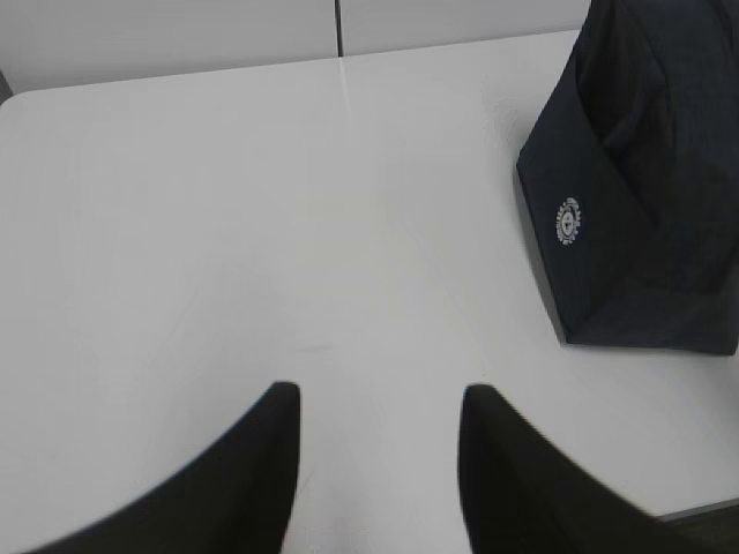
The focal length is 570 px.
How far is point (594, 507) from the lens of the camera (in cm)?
7.3

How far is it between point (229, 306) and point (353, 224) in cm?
13.3

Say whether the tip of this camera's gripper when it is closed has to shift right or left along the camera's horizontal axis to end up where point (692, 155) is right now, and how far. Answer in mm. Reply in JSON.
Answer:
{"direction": "right", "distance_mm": 172}

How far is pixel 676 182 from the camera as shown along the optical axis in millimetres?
318

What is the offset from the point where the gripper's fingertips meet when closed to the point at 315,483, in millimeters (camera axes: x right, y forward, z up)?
(-36, 234, -104)

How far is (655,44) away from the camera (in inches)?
12.72

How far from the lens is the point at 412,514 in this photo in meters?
0.34

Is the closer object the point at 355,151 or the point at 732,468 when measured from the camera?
the point at 732,468

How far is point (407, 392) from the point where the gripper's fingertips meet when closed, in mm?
282

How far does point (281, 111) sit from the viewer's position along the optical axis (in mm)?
637

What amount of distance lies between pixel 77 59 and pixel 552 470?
747 mm

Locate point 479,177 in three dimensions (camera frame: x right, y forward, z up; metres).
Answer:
(0.107, 0.551, 0.079)

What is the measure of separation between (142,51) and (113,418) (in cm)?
47.1

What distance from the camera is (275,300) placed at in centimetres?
45.3

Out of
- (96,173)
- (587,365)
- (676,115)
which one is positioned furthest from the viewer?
(96,173)

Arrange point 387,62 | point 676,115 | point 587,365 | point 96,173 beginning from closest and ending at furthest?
point 676,115 → point 587,365 → point 96,173 → point 387,62

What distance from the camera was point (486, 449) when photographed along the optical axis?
9.6cm

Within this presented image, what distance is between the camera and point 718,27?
0.32m

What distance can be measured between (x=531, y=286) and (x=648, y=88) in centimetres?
17.8

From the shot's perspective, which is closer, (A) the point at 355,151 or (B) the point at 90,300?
(B) the point at 90,300

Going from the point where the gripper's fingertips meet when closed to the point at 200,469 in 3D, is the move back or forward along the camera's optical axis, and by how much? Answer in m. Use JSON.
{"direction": "back", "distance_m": 0.039}

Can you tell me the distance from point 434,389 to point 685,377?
0.571 ft

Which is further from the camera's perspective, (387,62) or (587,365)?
(387,62)

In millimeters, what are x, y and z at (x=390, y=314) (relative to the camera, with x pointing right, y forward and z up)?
(17, 441, -44)

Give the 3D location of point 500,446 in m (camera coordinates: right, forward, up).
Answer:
(0.021, 0.090, -0.030)

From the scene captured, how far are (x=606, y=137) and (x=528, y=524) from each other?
0.35 m

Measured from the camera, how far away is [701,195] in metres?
0.32
